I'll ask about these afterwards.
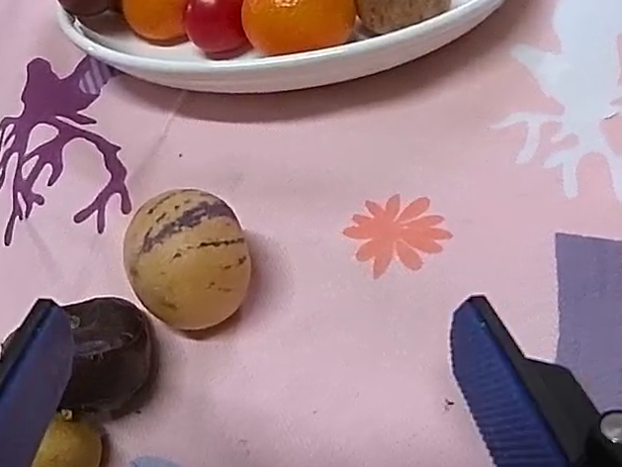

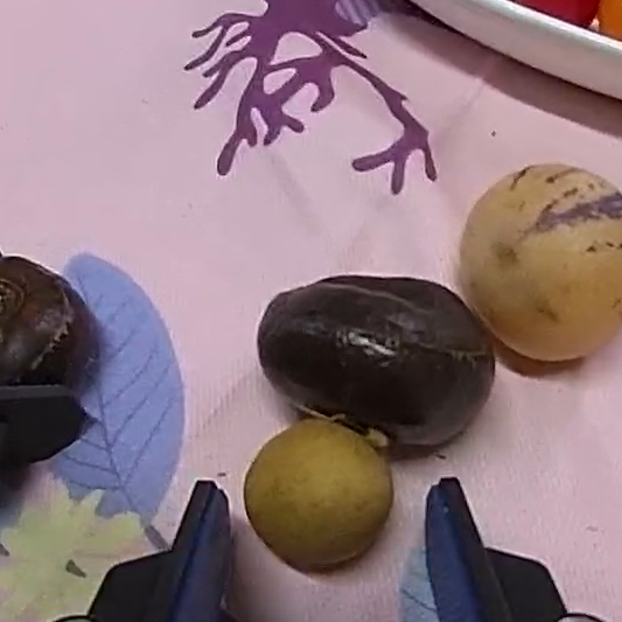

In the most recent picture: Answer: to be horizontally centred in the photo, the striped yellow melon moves left.
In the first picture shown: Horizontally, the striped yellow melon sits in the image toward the left.
